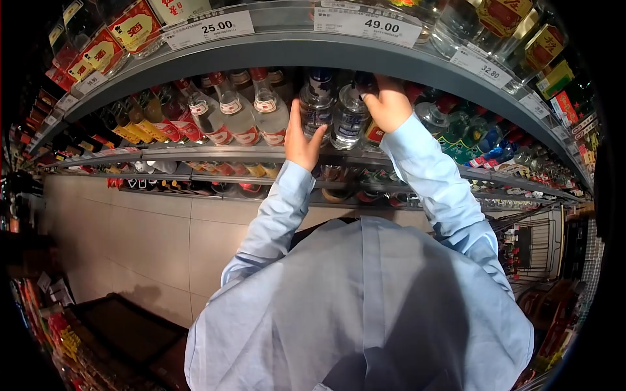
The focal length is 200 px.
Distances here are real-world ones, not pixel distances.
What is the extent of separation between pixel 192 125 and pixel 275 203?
0.285 meters

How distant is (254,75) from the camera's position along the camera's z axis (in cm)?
26.8

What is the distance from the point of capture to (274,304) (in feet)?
0.597

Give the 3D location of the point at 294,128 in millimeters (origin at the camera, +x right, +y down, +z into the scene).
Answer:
(-14, -117, 350)

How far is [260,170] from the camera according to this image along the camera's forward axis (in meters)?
0.761

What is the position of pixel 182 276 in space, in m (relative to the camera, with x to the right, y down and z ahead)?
(-0.938, 0.654, 1.269)

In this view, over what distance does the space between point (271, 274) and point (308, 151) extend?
22.4 cm

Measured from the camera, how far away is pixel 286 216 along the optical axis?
1.183 ft

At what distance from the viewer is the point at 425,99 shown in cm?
33.9

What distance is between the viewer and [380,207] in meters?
1.128

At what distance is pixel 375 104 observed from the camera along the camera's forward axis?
251 millimetres

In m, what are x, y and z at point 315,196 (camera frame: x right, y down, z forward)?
(0.080, 0.019, 1.244)

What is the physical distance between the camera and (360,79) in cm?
26.8

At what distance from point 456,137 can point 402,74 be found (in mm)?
247

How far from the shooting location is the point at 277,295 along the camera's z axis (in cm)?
19.1

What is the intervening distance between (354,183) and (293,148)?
521 millimetres

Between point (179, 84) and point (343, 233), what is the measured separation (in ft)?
1.219

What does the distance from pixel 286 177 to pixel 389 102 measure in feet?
0.699
